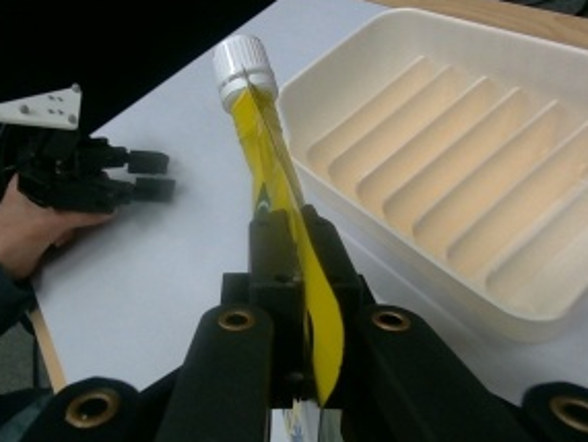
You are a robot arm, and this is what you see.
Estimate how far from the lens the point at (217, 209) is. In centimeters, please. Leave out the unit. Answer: 41.0
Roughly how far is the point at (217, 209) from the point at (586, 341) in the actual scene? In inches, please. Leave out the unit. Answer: 11.2
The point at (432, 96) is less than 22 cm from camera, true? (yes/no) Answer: no
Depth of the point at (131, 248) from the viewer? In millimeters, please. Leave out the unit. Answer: 408
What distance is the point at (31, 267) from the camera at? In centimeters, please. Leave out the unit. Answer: 40.6
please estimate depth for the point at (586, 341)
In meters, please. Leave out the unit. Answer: 0.270
